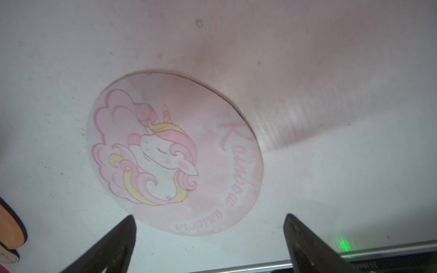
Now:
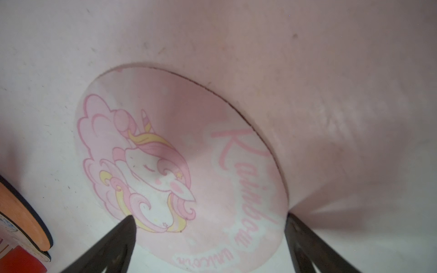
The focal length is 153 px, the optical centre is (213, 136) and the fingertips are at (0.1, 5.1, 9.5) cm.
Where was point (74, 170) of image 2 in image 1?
[72, 157]
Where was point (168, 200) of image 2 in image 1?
[174, 176]
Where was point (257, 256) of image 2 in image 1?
[240, 212]
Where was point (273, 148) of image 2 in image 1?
[257, 135]
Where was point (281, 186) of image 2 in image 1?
[260, 160]
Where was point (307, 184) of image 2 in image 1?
[275, 157]
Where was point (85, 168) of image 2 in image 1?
[93, 152]
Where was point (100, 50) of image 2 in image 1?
[119, 56]
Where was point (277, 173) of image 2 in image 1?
[258, 152]
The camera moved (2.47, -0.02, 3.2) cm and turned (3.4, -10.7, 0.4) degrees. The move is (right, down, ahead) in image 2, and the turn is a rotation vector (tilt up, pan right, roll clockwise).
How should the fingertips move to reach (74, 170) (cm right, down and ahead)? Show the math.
Same point in image 1: (72, 157)
Lens distortion: small
Corrected for the turn = (72, 157) rotated by (-3.4, 10.7, -0.4) degrees = (117, 164)
Disparity in x = 117 - 74 = 43 px
Pixels from centre = 117 - 213 = -96 px
Depth = (focal length * move right - pixels from centre * move ahead) / disparity = (153 * 2.47 - (-96) * 3.2) / 43 = (377.91 - (-307.2)) / 43 = 685.11 / 43 = 15.9 cm
Right of the camera = (x - centre x) * depth / focal length = (74 - 213) * 15.9 / 153 = -14.4 cm
Down from the camera = (y - centre y) * depth / focal length = (170 - 136) * 15.9 / 153 = 3.5 cm
From the fingertips = (right, down, depth) - fingertips = (-14.4, 3.5, 15.9) - (0.1, 5.1, 9.5) = (-14.5, -1.6, 6.4) cm
Between the fingers? no
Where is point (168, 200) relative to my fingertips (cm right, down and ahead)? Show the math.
Same point in image 1: (174, 176)
Lens distortion: small
Corrected for the turn = (174, 176) rotated by (-3.4, 10.7, -0.4) degrees = (203, 185)
Disparity in x = 203 - 168 = 35 px
Pixels from centre = 203 - 213 = -10 px
Depth = (focal length * move right - pixels from centre * move ahead) / disparity = (153 * 2.47 - (-10) * 3.2) / 35 = (377.91 - (-32)) / 35 = 409.91 / 35 = 11.7 cm
Right of the camera ~ -3.4 cm
Down from the camera ~ 4.6 cm
From the fingertips = (right, down, depth) - fingertips = (-3.4, 4.6, 11.7) - (0.1, 5.1, 9.5) = (-3.5, -0.5, 2.2) cm
Between the fingers? no
